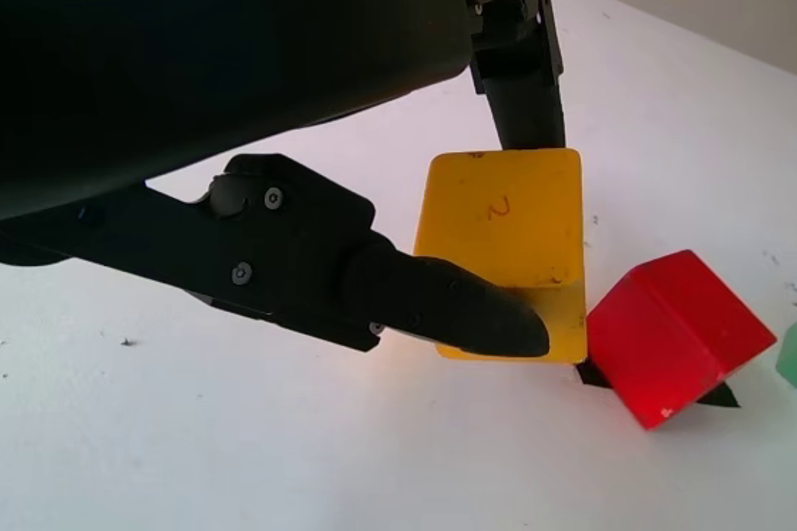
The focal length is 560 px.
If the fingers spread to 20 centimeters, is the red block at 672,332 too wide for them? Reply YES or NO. NO
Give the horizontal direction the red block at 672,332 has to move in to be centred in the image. left
